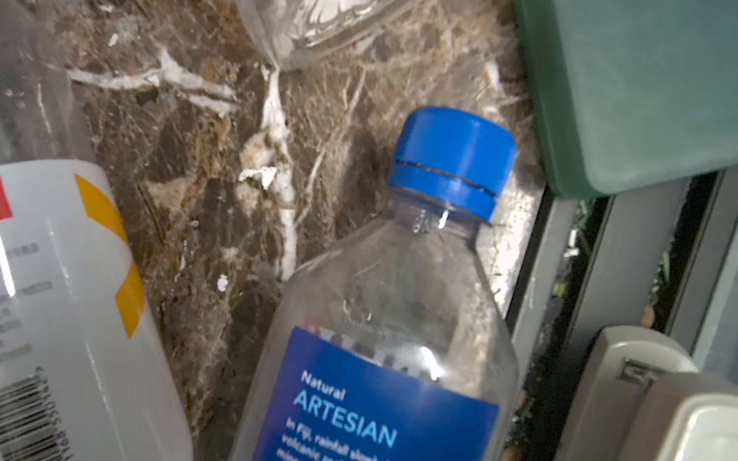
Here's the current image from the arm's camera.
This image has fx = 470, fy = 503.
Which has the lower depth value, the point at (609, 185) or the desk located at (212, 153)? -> the point at (609, 185)
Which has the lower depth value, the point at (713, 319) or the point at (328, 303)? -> the point at (328, 303)
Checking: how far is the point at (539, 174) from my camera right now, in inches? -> 6.5 in
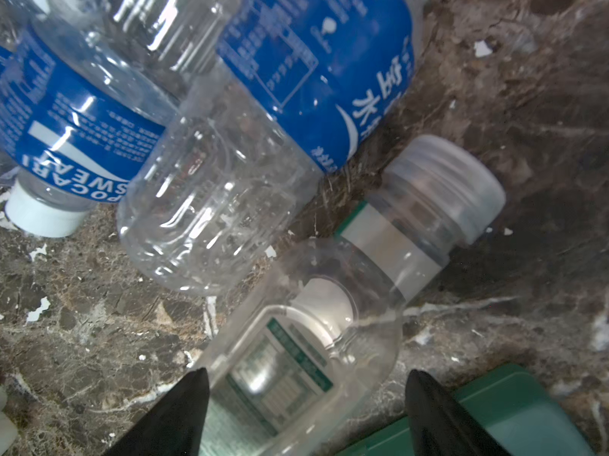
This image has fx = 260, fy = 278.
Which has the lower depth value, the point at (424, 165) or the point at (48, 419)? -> the point at (424, 165)
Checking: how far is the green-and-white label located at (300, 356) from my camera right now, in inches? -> 3.3 in
